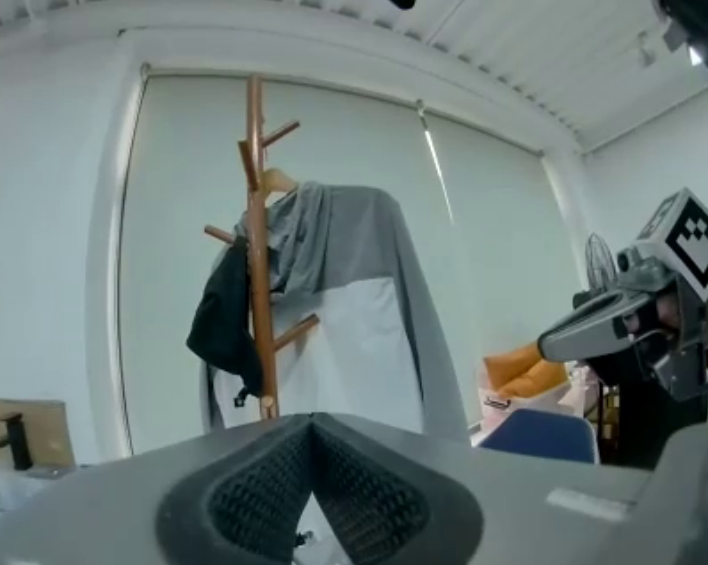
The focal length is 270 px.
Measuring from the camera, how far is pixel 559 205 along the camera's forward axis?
2.48 metres

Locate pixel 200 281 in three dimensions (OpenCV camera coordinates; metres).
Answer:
(-0.606, -0.004, 0.953)

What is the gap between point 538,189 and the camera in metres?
2.31

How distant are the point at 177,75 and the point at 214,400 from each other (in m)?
1.66

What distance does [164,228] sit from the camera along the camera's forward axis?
927mm

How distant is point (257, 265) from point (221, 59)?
1456 millimetres

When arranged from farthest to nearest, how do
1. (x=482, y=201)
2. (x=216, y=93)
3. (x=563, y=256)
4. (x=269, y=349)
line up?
(x=563, y=256) > (x=482, y=201) > (x=216, y=93) > (x=269, y=349)

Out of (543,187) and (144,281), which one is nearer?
(144,281)

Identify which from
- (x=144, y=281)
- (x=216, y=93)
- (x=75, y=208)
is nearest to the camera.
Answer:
(x=75, y=208)

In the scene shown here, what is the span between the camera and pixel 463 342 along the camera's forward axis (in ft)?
4.81

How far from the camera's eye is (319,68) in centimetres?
131.7

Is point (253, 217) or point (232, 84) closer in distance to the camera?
point (253, 217)

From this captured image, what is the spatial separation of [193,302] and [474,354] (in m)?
1.47

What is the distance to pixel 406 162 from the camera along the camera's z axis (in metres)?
1.57

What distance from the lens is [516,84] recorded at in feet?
6.29

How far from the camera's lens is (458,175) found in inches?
69.54

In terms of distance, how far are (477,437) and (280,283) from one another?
5.020 feet

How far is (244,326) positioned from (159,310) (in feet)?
2.52

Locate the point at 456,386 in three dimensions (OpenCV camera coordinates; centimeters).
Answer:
(12.2, 12.1, 30.1)

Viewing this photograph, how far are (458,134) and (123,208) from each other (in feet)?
7.29

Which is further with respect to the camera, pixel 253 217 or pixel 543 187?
pixel 543 187

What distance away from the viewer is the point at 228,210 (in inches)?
41.76

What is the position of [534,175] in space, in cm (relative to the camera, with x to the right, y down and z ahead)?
(179.9, -104.1, 235.2)
